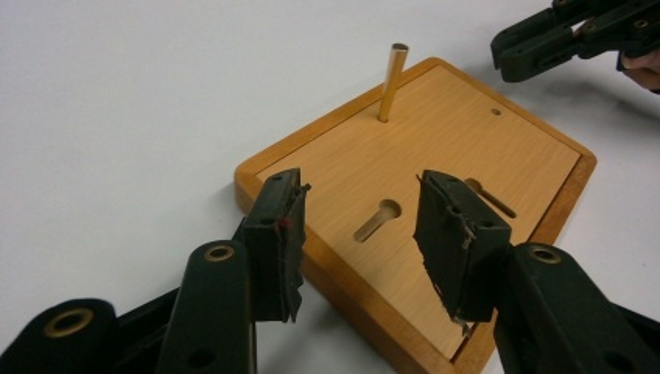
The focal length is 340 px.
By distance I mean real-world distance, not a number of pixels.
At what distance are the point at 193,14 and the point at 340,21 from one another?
0.115 metres

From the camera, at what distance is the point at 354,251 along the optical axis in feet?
0.430

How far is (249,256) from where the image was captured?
0.241 feet

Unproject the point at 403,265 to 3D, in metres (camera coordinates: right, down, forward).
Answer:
(0.029, 0.030, 0.131)

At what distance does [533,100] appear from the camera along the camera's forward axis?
0.257 metres

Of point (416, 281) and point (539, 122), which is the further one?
point (539, 122)

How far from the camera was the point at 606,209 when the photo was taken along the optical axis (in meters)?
0.198

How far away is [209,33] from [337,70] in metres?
0.096

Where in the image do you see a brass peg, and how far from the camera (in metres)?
[393,83], 0.165 metres

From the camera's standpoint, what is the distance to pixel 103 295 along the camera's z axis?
0.415ft

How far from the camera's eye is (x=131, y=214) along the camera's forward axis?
0.486 ft

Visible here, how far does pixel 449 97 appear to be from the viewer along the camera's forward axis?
0.205 meters

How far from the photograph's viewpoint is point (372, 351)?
0.424 feet

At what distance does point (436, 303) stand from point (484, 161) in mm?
86

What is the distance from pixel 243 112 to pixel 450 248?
0.156 metres

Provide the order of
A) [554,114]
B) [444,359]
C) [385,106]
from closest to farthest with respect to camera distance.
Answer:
[444,359], [385,106], [554,114]

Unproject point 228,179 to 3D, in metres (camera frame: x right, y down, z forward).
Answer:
(-0.051, -0.004, 0.167)

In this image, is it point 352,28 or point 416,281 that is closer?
point 416,281
